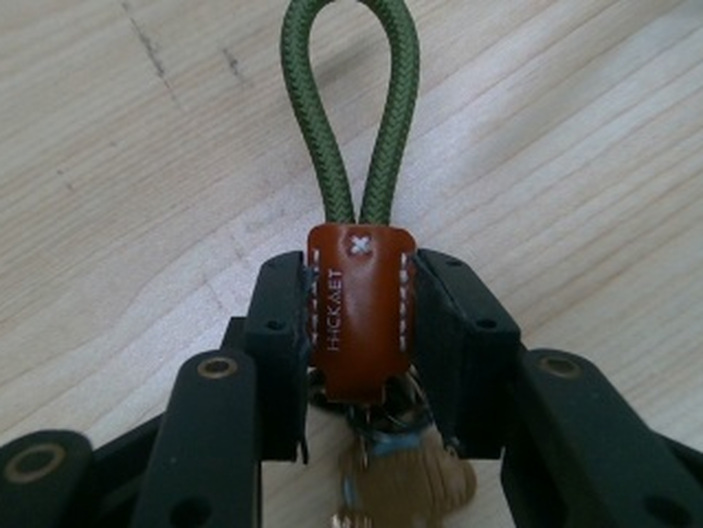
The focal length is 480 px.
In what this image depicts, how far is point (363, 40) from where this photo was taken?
14.5 centimetres

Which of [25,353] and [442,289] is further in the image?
[25,353]

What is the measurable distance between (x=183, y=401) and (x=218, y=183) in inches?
3.55

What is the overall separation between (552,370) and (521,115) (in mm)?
92

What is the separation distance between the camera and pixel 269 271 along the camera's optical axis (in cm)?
9.3

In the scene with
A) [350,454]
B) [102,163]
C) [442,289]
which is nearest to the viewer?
[442,289]

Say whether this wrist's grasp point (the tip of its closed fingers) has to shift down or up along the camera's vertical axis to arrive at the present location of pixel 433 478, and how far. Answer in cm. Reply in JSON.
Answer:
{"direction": "down", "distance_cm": 3.8}

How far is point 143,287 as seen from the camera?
136 mm

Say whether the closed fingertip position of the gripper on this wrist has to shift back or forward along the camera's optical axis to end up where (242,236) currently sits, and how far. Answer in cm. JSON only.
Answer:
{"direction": "forward", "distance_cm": 2.4}

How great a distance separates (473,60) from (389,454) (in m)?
0.113

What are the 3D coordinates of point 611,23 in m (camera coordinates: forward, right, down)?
(0.146, 0.076, -0.071)

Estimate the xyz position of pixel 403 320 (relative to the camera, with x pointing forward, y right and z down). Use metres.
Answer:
(0.097, 0.010, 0.011)

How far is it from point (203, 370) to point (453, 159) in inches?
3.91

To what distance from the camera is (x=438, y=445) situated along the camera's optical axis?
10.3 cm

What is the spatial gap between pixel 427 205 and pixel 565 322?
0.162 feet

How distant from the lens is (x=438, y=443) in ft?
0.337

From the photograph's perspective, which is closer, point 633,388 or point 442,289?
point 442,289

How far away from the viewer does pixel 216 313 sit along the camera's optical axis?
0.135m

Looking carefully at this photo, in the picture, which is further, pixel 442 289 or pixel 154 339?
pixel 154 339

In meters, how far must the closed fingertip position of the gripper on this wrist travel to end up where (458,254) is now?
0.039

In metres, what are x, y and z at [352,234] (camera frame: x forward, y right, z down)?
(0.097, 0.000, -0.006)

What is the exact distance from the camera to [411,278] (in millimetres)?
99

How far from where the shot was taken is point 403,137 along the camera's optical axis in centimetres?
10.5

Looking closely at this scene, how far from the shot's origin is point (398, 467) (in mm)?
101

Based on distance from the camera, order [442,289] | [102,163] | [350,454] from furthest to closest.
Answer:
1. [102,163]
2. [350,454]
3. [442,289]

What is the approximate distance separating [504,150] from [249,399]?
0.109 metres

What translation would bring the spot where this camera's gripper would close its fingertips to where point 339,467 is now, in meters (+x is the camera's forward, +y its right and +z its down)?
(0.014, -0.003, 0.047)
